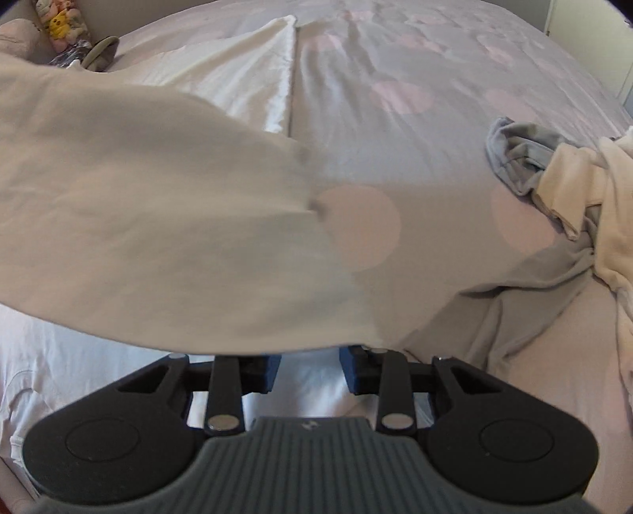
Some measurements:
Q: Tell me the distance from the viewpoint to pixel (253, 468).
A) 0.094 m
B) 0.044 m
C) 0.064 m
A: B
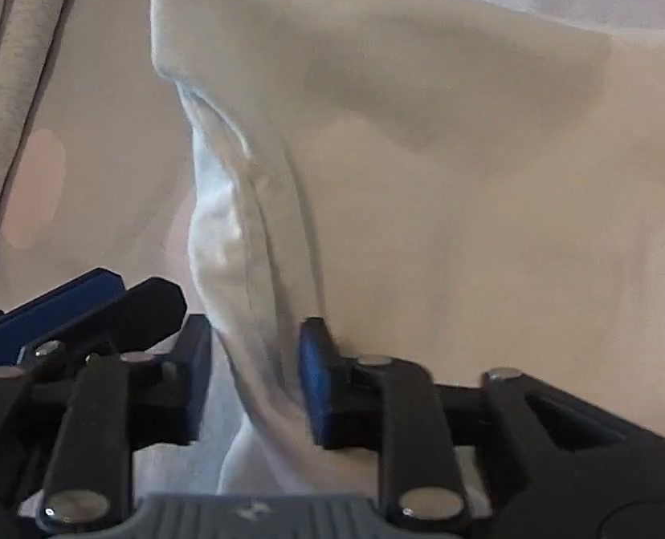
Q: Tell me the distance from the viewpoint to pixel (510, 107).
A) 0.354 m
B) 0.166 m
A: B
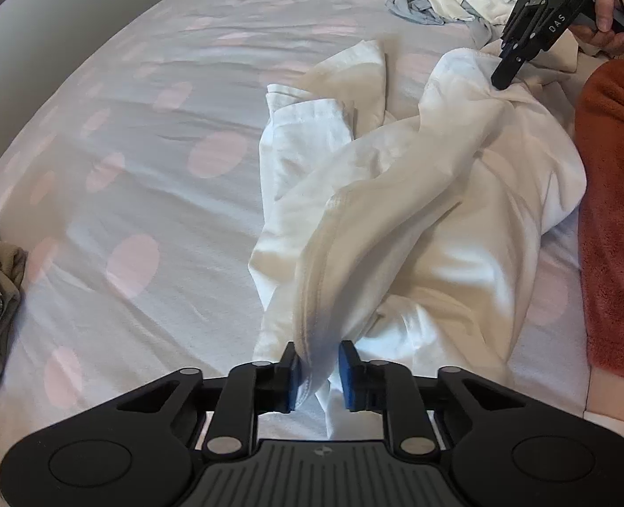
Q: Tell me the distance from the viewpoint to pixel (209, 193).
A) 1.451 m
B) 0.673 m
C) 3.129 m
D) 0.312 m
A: D
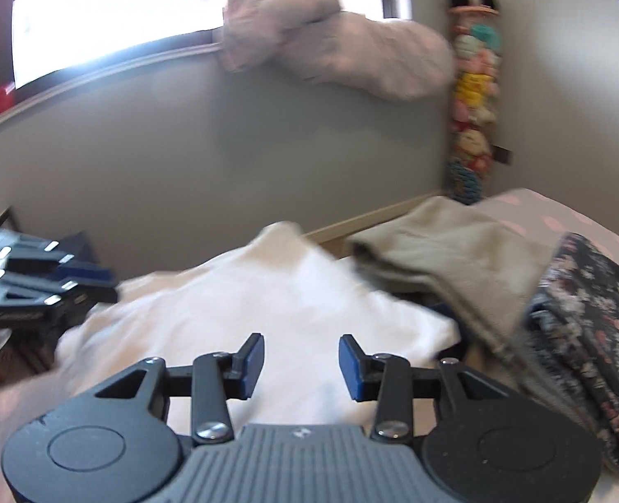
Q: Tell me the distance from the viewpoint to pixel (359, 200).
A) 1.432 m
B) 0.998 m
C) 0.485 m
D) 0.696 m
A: A
